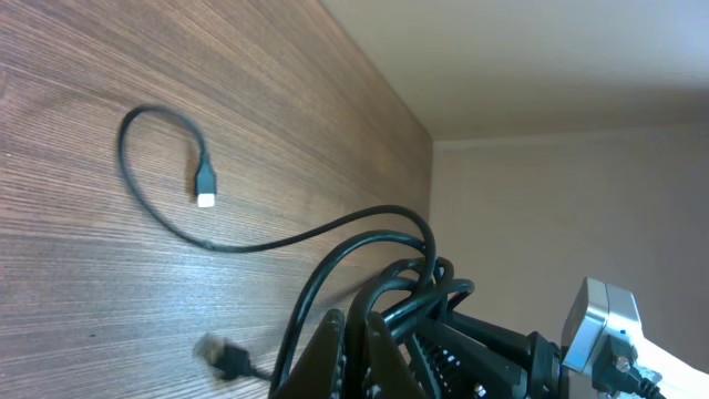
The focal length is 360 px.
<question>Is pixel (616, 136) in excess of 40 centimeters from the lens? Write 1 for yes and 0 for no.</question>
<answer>1</answer>
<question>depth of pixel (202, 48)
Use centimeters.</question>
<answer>Pixel (202, 48) sits about 35.7 centimeters away.</answer>
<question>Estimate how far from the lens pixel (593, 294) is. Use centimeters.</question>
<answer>The depth is 19.5 centimeters.</answer>
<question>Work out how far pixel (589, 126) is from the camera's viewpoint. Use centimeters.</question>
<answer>Approximately 88.5 centimeters.</answer>
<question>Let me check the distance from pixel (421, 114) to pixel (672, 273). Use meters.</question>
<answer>About 0.660 meters apart.</answer>
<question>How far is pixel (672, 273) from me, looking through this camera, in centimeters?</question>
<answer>77.7 centimeters.</answer>
